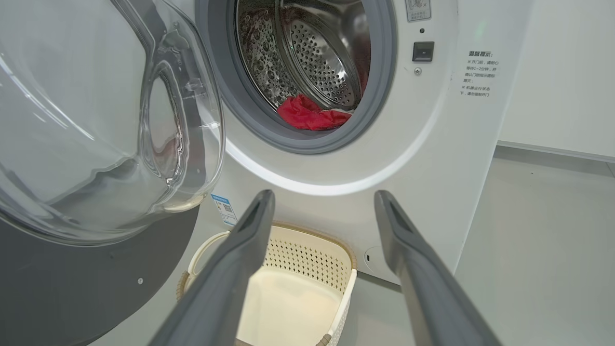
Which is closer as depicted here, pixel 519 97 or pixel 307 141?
pixel 307 141

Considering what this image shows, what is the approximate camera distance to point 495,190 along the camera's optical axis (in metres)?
0.736

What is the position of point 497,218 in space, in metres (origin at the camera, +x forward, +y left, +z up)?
(0.648, -0.495, -0.120)

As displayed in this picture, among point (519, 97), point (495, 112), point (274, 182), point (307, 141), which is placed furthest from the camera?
point (519, 97)

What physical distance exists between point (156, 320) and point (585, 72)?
1.186 m

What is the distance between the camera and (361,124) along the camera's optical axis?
0.360 m

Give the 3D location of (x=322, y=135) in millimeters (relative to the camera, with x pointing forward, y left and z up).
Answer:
(419, -25, 60)

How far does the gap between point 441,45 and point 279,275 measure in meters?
0.522

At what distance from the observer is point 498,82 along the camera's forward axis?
24.7cm

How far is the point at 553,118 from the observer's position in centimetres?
71.0

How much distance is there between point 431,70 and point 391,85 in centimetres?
4.9

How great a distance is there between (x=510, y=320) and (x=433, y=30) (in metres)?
0.518

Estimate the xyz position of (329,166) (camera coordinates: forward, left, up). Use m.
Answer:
(0.438, -0.037, 0.011)

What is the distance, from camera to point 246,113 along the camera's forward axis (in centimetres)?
46.8

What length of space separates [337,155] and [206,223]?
1.712 feet

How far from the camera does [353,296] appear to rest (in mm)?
522

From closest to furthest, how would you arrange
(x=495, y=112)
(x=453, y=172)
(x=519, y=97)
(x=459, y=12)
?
(x=459, y=12)
(x=495, y=112)
(x=453, y=172)
(x=519, y=97)

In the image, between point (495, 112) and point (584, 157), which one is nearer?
point (495, 112)

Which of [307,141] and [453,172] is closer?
[453,172]

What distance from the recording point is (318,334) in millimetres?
461

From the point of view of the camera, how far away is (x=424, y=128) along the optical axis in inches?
12.66

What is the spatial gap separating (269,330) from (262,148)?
344 mm

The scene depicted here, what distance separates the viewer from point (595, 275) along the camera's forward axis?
1.604ft
